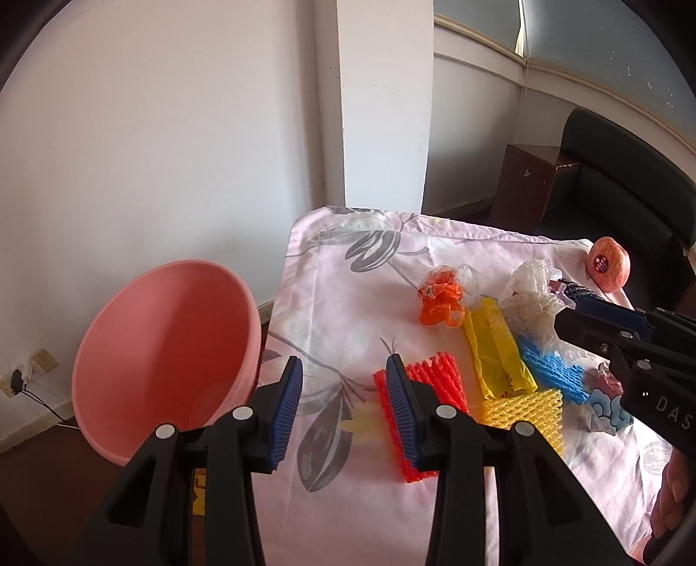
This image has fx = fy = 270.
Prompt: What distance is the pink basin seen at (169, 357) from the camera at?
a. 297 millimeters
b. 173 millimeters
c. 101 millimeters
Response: a. 297 millimeters

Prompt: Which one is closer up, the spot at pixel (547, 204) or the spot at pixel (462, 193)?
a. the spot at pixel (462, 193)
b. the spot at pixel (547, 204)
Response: b. the spot at pixel (547, 204)

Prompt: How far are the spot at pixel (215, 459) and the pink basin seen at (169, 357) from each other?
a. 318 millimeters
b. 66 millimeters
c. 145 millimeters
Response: a. 318 millimeters

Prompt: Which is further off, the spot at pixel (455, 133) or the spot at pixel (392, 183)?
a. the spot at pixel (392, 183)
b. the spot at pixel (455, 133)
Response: b. the spot at pixel (455, 133)

